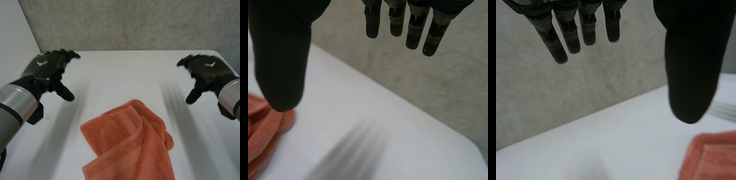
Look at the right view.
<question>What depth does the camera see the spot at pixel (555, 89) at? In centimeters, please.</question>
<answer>68.4 cm or so.</answer>
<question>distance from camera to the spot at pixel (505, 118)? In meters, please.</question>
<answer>The spot at pixel (505, 118) sits about 0.630 m away.</answer>
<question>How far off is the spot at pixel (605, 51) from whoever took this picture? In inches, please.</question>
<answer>Its depth is about 29.1 in.</answer>
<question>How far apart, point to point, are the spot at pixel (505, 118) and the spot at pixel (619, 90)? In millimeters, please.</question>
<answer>I'd say 542 mm.</answer>
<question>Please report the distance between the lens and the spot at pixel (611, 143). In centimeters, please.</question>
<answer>Depth: 48.5 cm.</answer>
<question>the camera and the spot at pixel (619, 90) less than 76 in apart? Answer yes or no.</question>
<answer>Yes</answer>
